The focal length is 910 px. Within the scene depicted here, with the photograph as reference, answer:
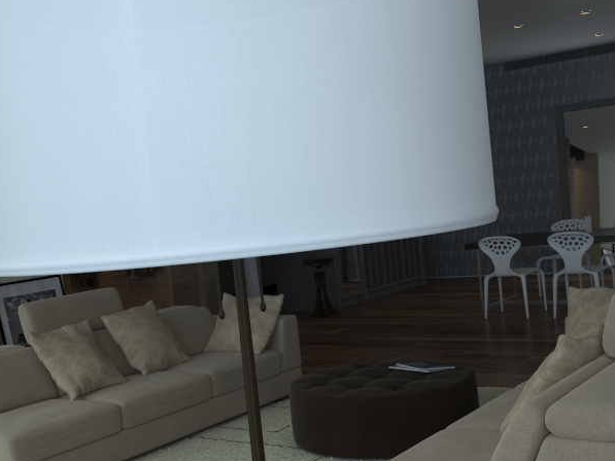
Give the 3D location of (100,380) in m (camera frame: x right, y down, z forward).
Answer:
(-1.23, 0.89, 5.36)

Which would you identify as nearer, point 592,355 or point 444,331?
point 592,355

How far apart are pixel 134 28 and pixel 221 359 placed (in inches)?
208

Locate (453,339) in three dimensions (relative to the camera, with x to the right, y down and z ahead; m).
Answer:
(1.31, 0.98, 8.34)

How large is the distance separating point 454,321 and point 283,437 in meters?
4.37

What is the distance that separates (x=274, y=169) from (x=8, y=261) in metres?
0.32

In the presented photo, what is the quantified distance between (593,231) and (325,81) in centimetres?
960

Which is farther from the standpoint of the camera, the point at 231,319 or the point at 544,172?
the point at 544,172

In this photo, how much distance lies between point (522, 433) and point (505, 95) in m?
10.7

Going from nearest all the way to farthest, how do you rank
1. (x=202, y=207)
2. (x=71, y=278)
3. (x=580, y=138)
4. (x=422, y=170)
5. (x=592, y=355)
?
(x=202, y=207)
(x=422, y=170)
(x=592, y=355)
(x=71, y=278)
(x=580, y=138)

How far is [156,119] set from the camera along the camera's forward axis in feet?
2.96

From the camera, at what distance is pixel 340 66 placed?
0.93 meters

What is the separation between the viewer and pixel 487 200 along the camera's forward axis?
3.63 feet

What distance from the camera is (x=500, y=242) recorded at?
32.0 ft

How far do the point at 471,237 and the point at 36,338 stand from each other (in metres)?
9.22

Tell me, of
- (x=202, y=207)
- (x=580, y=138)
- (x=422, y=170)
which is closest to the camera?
(x=202, y=207)

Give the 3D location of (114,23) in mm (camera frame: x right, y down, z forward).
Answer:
(-192, -206, 902)

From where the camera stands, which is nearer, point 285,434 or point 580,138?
point 285,434

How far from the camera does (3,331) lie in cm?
692

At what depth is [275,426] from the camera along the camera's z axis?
18.5 feet

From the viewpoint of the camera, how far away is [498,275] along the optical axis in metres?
9.31

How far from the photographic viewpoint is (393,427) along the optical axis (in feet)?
15.4

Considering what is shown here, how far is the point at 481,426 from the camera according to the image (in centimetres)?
388
